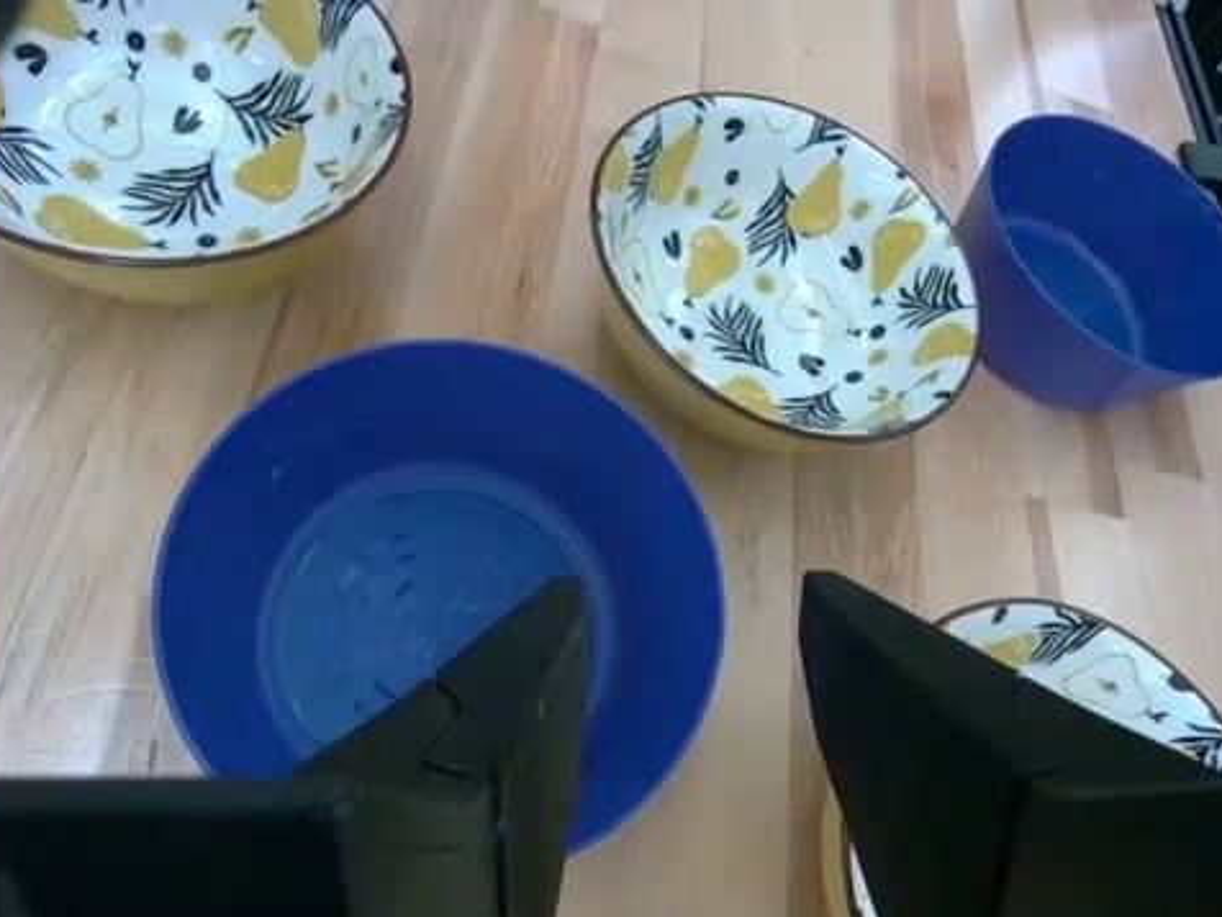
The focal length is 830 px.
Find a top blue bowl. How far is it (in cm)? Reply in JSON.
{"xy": [435, 476], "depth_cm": 22.9}
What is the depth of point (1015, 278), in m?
0.28
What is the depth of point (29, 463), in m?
0.21
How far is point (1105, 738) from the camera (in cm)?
6.4
